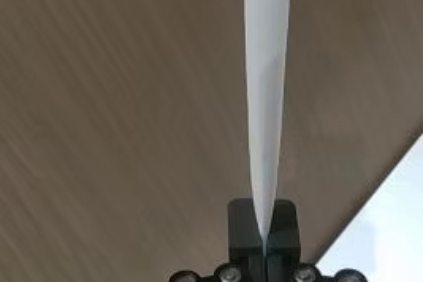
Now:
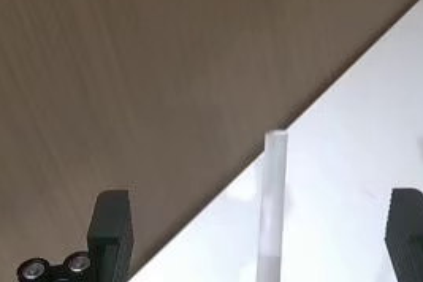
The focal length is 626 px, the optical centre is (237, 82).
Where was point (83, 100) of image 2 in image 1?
[201, 156]
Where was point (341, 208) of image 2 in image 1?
out of view
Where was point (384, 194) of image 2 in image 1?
out of view
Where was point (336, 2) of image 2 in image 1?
out of view
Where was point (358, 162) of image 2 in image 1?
out of view
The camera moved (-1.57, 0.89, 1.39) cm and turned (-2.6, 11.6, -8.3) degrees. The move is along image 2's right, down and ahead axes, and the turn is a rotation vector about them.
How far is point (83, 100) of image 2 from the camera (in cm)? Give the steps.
Same point in image 1: (201, 156)
Lens distortion: small
Corrected for the turn = (201, 156) rotated by (2.6, -11.6, 8.3) degrees = (63, 114)
Shift in x = 63 - 83 = -20 px
Pixels from centre = 63 - 237 = -174 px
Depth = (focal length × move right - pixels from centre × move ahead) / shift = (626 × (-1.57) - (-174) × 1.39) / (-20) = (-982.82 - (-241.86)) / (-20) = -740.96 / (-20) = 37.0 cm
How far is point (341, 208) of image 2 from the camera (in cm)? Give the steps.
Same point in image 1: out of view, so can't triangulate
Estimated depth ≈ 45.4 cm
